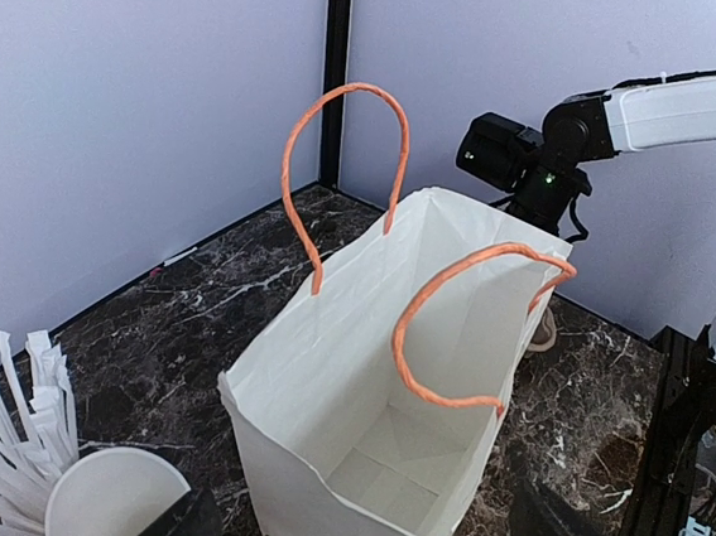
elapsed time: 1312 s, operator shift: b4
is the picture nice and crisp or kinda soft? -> it's a bit soft and grainy, though the main things are still easy to make out.
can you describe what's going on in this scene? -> an open, empty white paper bag with two orange handles stands on a dark marbled surface. a white and black robot arm reaches in from the right, and there's a round white item beside a bunch of white strips at the lower left. pale panels joined by a dark post form the background.
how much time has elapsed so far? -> 1312 s
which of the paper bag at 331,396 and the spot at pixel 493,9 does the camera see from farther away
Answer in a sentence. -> It would be the spot at pixel 493,9.
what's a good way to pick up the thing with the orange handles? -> grab both handles together and lift gently so the thin sides don't crumple or tear.
